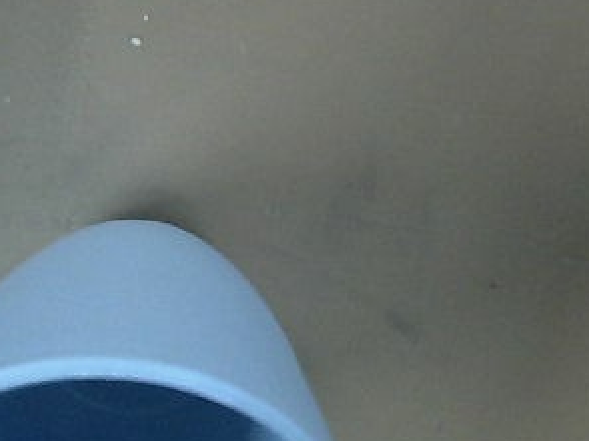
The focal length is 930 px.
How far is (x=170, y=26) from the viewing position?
21.3 centimetres

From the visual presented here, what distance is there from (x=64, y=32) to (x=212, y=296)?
0.271 feet

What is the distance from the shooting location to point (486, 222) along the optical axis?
22.2cm

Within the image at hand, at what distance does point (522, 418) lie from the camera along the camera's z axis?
0.232 meters

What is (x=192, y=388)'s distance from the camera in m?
0.118

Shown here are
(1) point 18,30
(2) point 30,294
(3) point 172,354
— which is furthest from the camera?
(1) point 18,30

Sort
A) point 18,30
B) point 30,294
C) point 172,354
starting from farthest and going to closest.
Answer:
point 18,30
point 30,294
point 172,354

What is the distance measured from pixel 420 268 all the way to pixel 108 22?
0.303ft

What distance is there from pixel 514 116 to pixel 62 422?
12.6 cm

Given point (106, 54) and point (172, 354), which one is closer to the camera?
point (172, 354)

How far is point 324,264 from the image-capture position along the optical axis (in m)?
0.224

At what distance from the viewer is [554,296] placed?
226mm

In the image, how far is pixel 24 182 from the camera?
220mm

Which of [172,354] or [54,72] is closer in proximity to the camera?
[172,354]

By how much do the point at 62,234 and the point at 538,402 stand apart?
125 mm

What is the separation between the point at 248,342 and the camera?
5.86 inches

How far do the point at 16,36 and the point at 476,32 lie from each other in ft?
0.341

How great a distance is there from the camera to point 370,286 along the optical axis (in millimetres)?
225

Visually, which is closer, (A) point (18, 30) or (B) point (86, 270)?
(B) point (86, 270)

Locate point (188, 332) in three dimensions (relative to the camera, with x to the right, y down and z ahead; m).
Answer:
(-0.015, 0.016, 0.134)

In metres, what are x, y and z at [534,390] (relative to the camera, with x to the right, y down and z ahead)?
(0.060, 0.042, 0.230)

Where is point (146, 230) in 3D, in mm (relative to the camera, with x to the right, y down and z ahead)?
(-34, 2, 210)
